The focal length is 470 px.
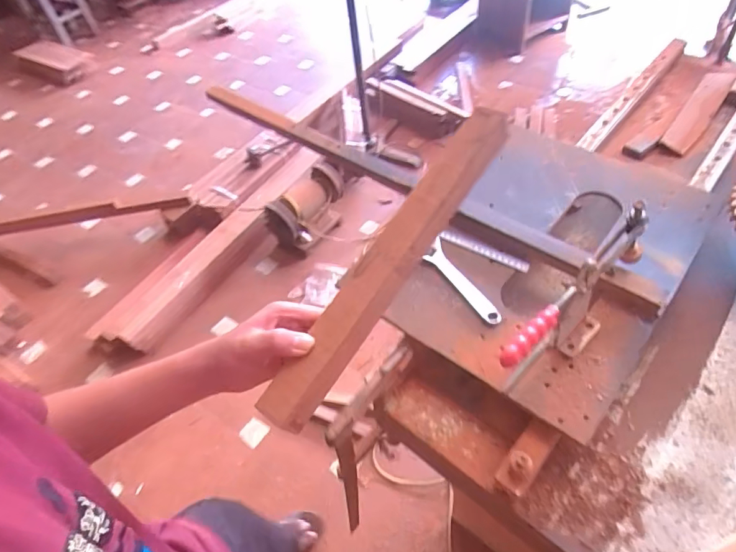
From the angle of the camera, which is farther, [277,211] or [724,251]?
[277,211]

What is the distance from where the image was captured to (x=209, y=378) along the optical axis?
415 millimetres

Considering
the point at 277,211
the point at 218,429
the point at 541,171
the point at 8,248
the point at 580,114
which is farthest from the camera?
the point at 580,114

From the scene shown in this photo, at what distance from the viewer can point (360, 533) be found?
1247 mm

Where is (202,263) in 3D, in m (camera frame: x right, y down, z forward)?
(-0.648, -0.049, 1.852)

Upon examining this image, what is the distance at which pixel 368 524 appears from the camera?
1.26 m

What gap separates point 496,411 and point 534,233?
11.08 inches

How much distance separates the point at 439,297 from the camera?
0.68 metres

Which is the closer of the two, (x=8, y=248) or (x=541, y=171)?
(x=541, y=171)

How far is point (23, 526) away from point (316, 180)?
176.4 centimetres

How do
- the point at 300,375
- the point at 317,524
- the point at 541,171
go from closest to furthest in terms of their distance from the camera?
the point at 300,375 < the point at 541,171 < the point at 317,524

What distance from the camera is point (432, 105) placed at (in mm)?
2339

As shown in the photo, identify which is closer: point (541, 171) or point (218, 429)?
point (541, 171)

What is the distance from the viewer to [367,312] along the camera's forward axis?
382mm

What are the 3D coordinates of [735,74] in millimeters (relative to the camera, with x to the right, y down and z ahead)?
(820, -451, 1033)

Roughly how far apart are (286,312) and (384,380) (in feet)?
0.78

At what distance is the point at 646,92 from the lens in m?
1.02

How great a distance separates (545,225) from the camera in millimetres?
746

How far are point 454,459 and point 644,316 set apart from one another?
318mm

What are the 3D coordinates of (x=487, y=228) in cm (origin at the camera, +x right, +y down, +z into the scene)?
(18.7, -7.5, 73.7)

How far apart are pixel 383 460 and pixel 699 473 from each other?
2.969ft

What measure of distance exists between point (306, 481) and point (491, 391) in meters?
0.91

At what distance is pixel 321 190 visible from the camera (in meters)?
1.89
